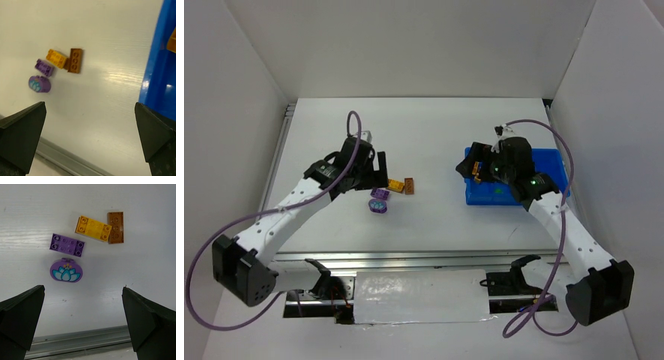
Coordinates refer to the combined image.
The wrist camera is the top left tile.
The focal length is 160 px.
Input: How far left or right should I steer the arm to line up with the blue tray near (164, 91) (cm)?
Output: right 13.6 centimetres
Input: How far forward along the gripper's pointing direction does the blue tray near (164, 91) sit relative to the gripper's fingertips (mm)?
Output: 104 millimetres
